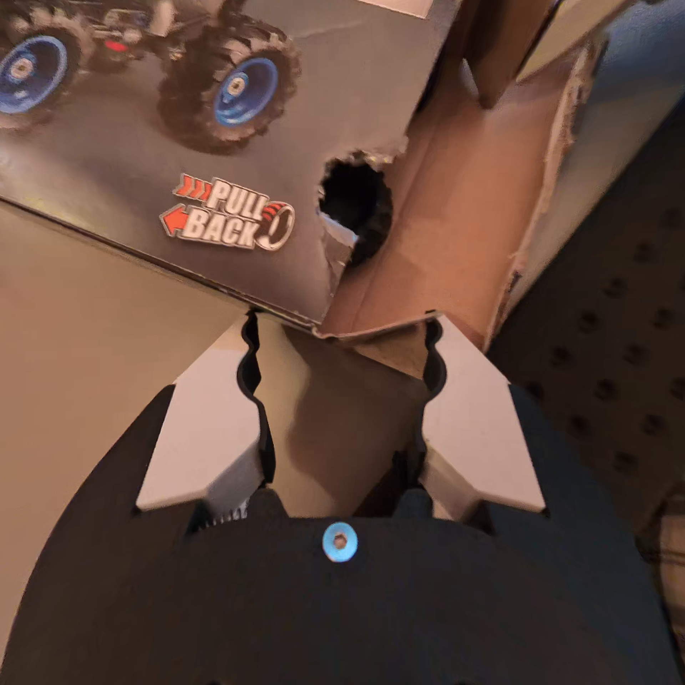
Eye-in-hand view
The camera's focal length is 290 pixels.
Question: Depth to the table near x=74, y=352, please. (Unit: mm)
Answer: It's about 180 millimetres away.

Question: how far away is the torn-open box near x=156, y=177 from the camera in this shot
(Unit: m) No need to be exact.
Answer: It's roughly 0.10 metres from the lens.

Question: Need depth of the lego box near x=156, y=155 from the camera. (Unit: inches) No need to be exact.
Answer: Around 4 inches.

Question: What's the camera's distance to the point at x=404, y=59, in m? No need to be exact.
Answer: The point at x=404, y=59 sits about 0.10 metres away.

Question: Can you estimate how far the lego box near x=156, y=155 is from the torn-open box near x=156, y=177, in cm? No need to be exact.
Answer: My estimate is 1 centimetre.

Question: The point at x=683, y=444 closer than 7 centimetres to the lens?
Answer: No.

